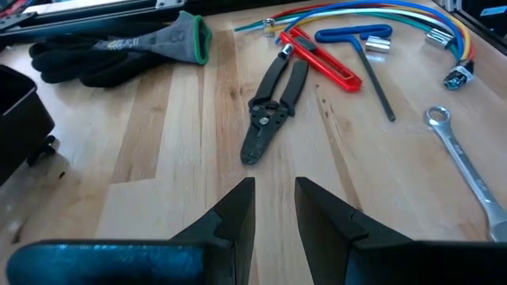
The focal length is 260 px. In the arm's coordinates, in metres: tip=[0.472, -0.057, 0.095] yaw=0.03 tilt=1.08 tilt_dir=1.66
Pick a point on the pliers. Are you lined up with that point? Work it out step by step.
Pliers: at (270, 112)
Where the gripper would land if lowered straight down: (286, 263)
Offset right in the image ≈ -0.005 m
Offset up in the image ≈ 0.149 m
Image right, in the arm's axes = (cos(yaw), sin(yaw)) = (cos(0.03), sin(0.03)) = (1.000, 0.030)
Image up, in the arm's axes = (-sin(yaw), cos(yaw)) = (-0.030, 1.000)
Move = offset right × image right + offset up × image up = -0.005 × (1.000, 0.030) + 0.149 × (-0.030, 1.000) = (-0.009, 0.149) m
Target = tip + move = (0.472, -0.057) + (-0.009, 0.149) = (0.463, 0.092) m
Length of the move = √((-0.009)² + 0.149²) = 0.149 m
Lined up (within 0.02 m)? 0.149 ≥ 0.02, so no
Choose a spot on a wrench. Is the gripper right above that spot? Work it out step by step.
Wrench: at (437, 118)
Where the gripper would land if lowered straight down: (286, 263)
Offset right in the image ≈ 0.156 m
Offset up in the image ≈ 0.123 m
Image right, in the arm's axes = (cos(yaw), sin(yaw)) = (cos(0.03), sin(0.03)) = (1.000, 0.030)
Image up, in the arm's axes = (-sin(yaw), cos(yaw)) = (-0.030, 1.000)
Move = offset right × image right + offset up × image up = 0.156 × (1.000, 0.030) + 0.123 × (-0.030, 1.000) = (0.152, 0.128) m
Target = tip + move = (0.472, -0.057) + (0.152, 0.128) = (0.624, 0.071) m
Length of the move = √(0.152² + 0.128²) = 0.199 m
Lined up (within 0.02 m)? 0.199 ≥ 0.02, so no
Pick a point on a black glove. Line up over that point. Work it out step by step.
Black glove: at (67, 60)
Where the gripper would land if lowered straight down: (286, 263)
Offset right in the image ≈ -0.264 m
Offset up in the image ≈ 0.246 m
Image right, in the arm's axes = (cos(yaw), sin(yaw)) = (cos(0.03), sin(0.03)) = (1.000, 0.030)
Image up, in the arm's axes = (-sin(yaw), cos(yaw)) = (-0.030, 1.000)
Move = offset right × image right + offset up × image up = -0.264 × (1.000, 0.030) + 0.246 × (-0.030, 1.000) = (-0.271, 0.238) m
Target = tip + move = (0.472, -0.057) + (-0.271, 0.238) = (0.201, 0.181) m
Length of the move = √((-0.271)² + 0.238²) = 0.361 m
Lined up already (within 0.02 m)? 0.361 ≥ 0.02, so no
